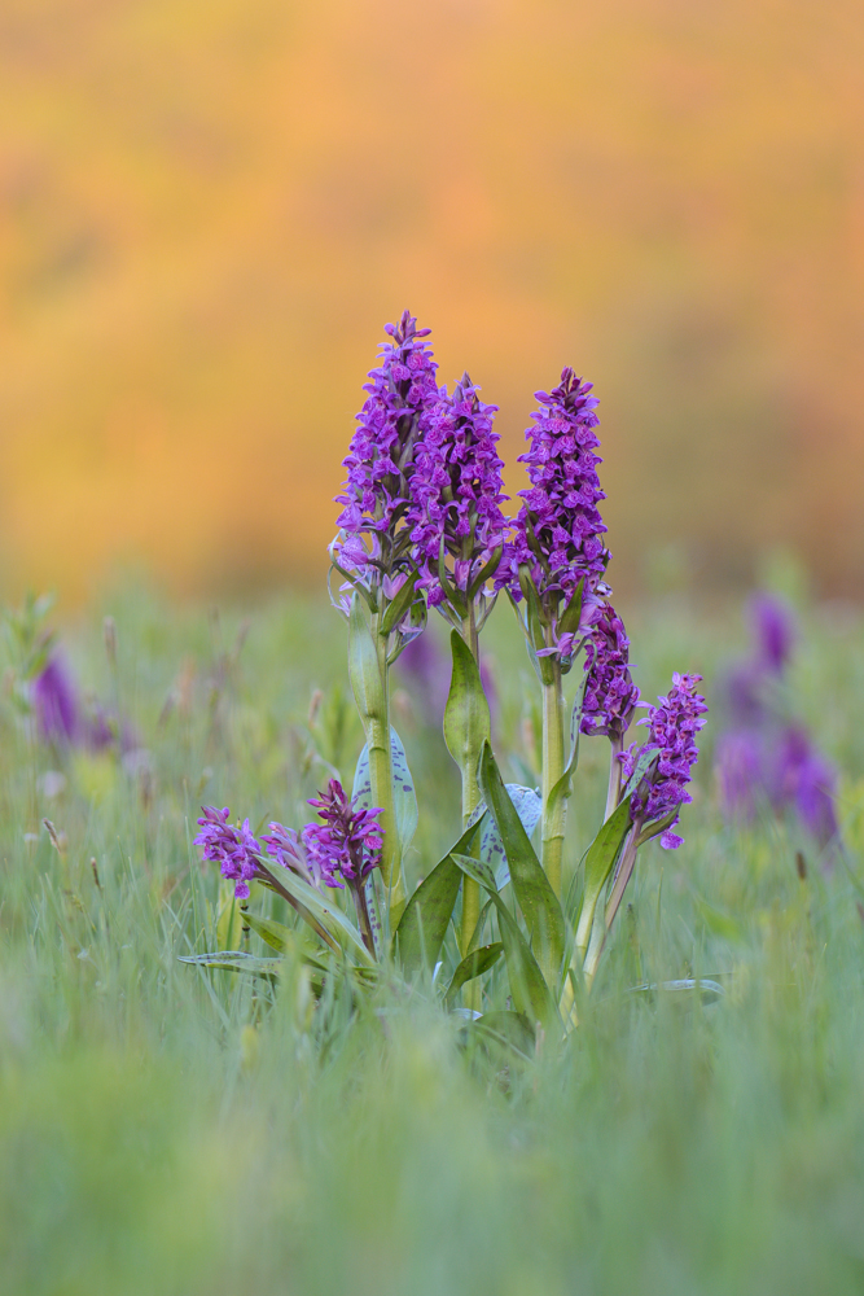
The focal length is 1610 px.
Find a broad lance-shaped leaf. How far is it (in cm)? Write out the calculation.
Position in the image: (525, 872)
Opposite edges: (483, 745), (556, 984)
Size in the image = sqrt((556 - 483)^2 + (984 - 745)^2) = 250 px
Real size: about 10.1 cm
Depth = focal length * real size / size in the image = 1610 * 10.1 / 250 = 65.0 cm
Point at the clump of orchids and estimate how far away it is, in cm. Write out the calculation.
Position in the image: (560, 622)
Opposite edges: (456, 1006), (466, 373)
Size in the image = sqrt((466 - 456)^2 + (1006 - 373)^2) = 633 px
Real size: about 25.8 cm
Depth = focal length * real size / size in the image = 1610 * 25.8 / 633 = 65.6 cm
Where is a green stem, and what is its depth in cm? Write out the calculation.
Position in the image: (466, 814)
Opposite edges: (470, 608), (470, 1005)
Size in the image = 1005 - 608 = 397 px
Real size: about 16.8 cm
Depth = focal length * real size / size in the image = 1610 * 16.8 / 397 = 68.1 cm
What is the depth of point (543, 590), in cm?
65.9
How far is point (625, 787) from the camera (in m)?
0.679
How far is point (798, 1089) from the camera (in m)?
0.560
